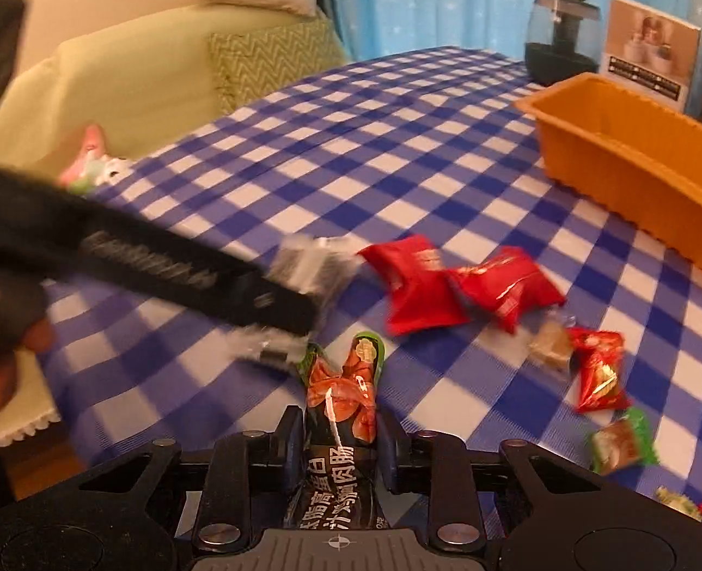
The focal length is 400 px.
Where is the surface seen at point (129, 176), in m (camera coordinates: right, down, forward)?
(-0.226, -0.117, 0.365)

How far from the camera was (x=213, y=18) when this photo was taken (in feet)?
3.55

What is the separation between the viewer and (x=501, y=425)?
167 mm

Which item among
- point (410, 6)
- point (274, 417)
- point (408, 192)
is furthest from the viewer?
point (410, 6)

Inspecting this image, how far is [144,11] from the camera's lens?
101.9 centimetres

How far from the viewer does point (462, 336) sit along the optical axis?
0.20 m

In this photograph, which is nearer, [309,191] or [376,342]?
[376,342]

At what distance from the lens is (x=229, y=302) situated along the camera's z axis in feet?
0.40

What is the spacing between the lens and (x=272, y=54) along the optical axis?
1107mm

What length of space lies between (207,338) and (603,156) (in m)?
0.30

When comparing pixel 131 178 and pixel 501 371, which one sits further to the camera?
pixel 131 178

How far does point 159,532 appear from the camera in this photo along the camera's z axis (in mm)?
50

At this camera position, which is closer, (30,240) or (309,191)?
(30,240)

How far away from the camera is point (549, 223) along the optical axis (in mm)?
274

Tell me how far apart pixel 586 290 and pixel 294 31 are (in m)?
1.26

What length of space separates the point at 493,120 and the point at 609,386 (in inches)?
13.47

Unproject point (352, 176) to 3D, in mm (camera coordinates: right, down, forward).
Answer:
(1, -89, 326)

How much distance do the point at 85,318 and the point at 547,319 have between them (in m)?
0.28

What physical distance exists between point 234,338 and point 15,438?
3.776ft

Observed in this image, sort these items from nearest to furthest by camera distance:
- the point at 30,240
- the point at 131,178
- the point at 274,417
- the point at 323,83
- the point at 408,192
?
the point at 30,240 < the point at 274,417 < the point at 408,192 < the point at 131,178 < the point at 323,83

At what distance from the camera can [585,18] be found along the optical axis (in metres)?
0.45

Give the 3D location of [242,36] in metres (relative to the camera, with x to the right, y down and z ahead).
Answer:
(-0.330, -0.794, 1.080)

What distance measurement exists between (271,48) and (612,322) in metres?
1.24
